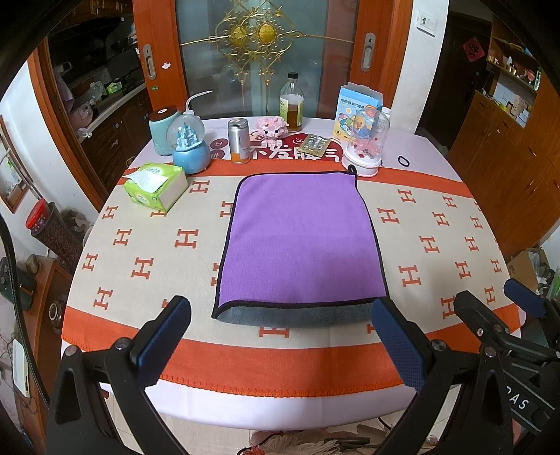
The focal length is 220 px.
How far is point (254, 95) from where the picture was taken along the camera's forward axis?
69.9 centimetres

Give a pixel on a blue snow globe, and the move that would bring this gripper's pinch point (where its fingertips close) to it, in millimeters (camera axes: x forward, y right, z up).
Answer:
(188, 147), offset (327, -217, 252)

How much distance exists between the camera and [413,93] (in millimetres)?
584

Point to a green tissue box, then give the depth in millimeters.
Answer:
[154, 186], 396 millimeters

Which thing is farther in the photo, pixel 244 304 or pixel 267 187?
pixel 267 187

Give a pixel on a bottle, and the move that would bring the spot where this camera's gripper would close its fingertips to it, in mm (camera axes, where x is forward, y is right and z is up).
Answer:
(291, 104), offset (424, 37, 430)

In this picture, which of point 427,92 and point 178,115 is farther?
point 427,92

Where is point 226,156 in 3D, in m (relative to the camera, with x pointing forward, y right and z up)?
(0.556, -0.144, 0.225)

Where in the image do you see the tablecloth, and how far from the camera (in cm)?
(139,265), 36.1 cm

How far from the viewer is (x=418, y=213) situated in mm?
453

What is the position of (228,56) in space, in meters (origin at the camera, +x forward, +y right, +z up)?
(0.544, -0.177, 0.638)

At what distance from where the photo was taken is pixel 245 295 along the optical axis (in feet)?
1.100

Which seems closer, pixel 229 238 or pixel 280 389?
pixel 280 389

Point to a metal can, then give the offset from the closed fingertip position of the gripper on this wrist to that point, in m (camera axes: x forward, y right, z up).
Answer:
(239, 145), offset (0.359, -0.097, 0.261)

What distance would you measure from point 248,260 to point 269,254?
3.8 centimetres

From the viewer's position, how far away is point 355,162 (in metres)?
0.494

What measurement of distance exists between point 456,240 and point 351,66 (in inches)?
26.08

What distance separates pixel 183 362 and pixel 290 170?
470mm

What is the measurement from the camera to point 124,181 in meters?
0.508

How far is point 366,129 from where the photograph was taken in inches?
16.92

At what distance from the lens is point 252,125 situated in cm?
66.6

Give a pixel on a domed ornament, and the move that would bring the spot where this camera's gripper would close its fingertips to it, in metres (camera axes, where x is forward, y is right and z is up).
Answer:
[363, 147], offset (0.343, 0.211, 0.258)

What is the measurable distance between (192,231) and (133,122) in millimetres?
1667
